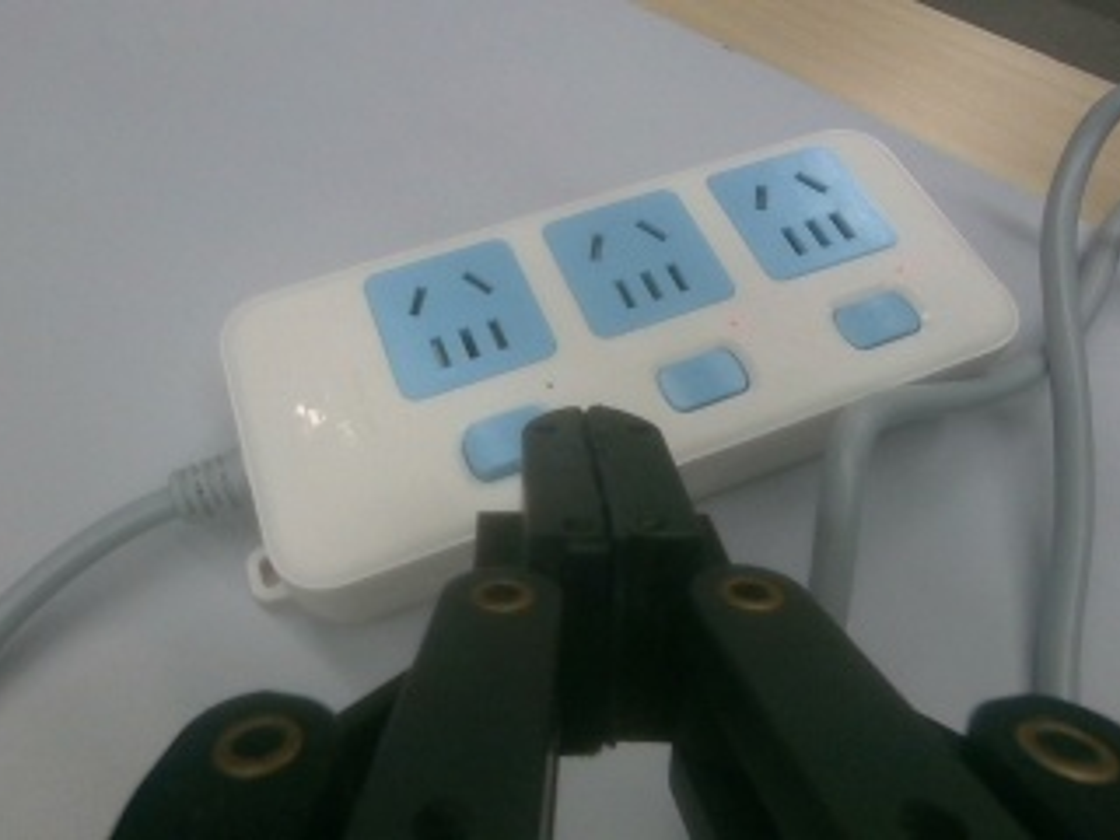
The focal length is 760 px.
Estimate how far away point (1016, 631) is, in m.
0.16
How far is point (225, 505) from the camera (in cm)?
15.8
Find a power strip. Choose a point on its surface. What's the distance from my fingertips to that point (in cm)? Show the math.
Where the fingertips would meet: at (576, 464), depth ≈ 11.2 cm
Power strip: at (733, 295), depth ≈ 16.6 cm
Ahead = object depth - fingertip depth = 16.6 - 11.2 = 5.4 cm
Right of the fingertips ≈ 3.8 cm
Down from the fingertips ≈ -3.4 cm
Total distance = √(ahead² + right² + down²) = √(5.4² + 3.8² + (-3.4)²) = 7.4 cm
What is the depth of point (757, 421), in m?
0.15
